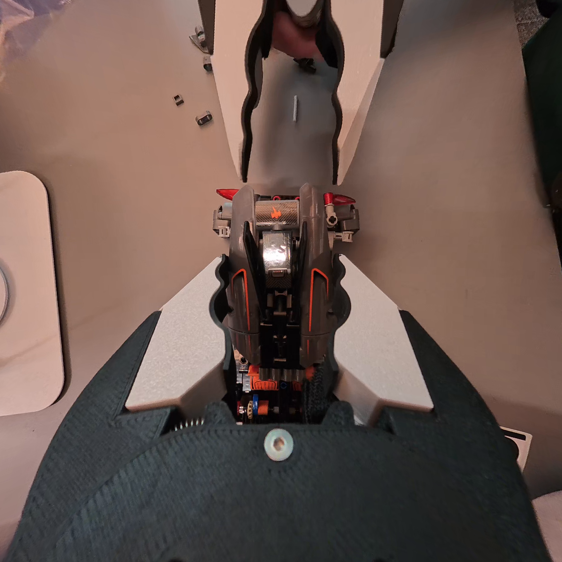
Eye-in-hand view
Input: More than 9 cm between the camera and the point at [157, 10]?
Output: yes
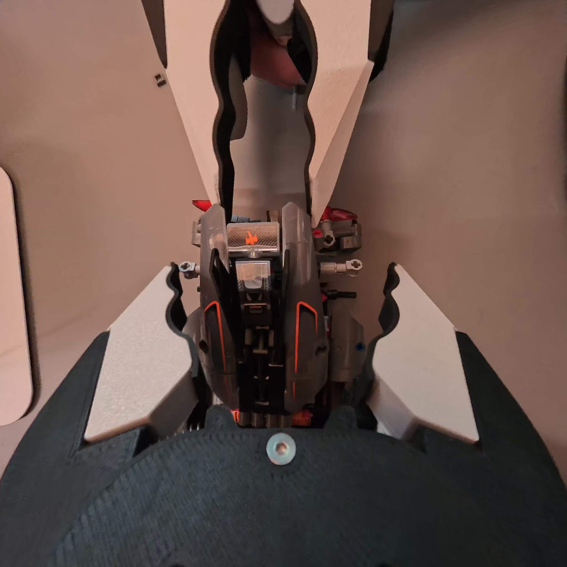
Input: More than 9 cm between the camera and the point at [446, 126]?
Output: yes
